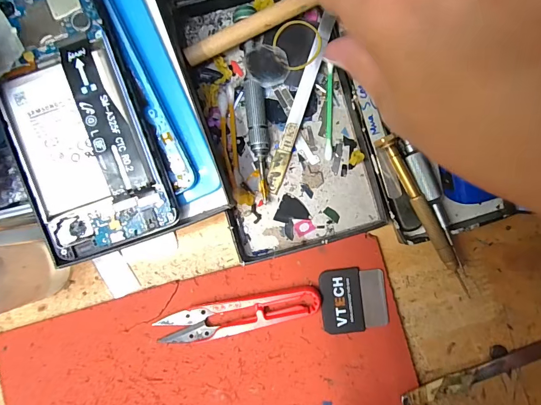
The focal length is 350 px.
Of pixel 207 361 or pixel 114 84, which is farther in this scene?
pixel 207 361

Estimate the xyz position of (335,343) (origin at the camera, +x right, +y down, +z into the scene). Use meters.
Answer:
(0.043, 0.090, 0.228)

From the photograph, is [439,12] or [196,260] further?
[196,260]

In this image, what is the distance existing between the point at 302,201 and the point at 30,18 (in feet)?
0.599

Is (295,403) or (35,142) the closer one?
(35,142)

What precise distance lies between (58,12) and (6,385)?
0.232m

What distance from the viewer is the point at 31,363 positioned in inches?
9.50

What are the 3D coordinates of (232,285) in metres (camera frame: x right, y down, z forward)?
(-0.023, 0.054, 0.234)

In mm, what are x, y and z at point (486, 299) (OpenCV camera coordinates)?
(146, 65, 227)

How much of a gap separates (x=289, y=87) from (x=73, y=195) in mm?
146

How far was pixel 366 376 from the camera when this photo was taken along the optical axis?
226mm

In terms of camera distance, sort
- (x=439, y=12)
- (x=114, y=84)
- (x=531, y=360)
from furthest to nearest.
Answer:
1. (x=531, y=360)
2. (x=114, y=84)
3. (x=439, y=12)

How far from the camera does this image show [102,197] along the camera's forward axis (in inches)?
7.95

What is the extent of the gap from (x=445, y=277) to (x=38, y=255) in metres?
0.252

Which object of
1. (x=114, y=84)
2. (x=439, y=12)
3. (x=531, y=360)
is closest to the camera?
(x=439, y=12)

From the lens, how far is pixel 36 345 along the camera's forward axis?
243 millimetres

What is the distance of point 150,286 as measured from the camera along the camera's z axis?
24.4 cm

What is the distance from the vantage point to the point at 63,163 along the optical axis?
19.9 cm

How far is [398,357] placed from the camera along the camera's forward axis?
0.224m

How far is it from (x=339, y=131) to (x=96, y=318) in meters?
0.202

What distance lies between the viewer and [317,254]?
231 millimetres

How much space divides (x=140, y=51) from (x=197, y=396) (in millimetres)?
213

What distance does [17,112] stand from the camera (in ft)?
0.645
